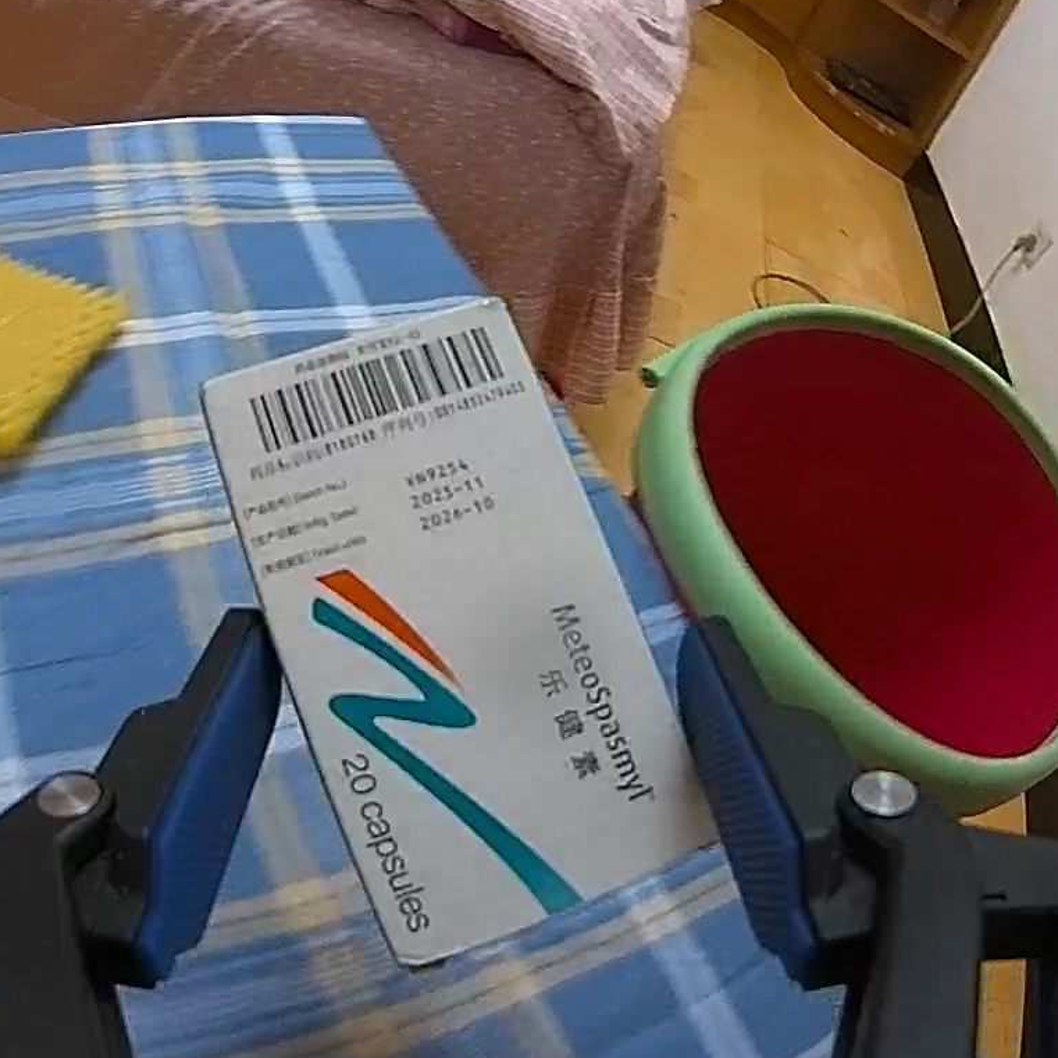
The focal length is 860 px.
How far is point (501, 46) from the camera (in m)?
0.767
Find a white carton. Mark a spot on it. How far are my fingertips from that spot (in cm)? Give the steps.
Where the fingertips would meet: at (487, 632), depth ~ 13.1 cm
White carton: at (485, 711), depth ~ 10.7 cm
Forward = object depth - fingertip depth = 10.7 - 13.1 = -2.4 cm
Right of the fingertips ~ 0.0 cm
Down from the fingertips ~ 0.4 cm
Distance = sqrt(forward**2 + right**2 + down**2) = sqrt((-2.4)**2 + 0.0**2 + 0.4**2) = 2.4 cm
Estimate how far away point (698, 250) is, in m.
1.582
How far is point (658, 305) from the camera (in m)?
1.411
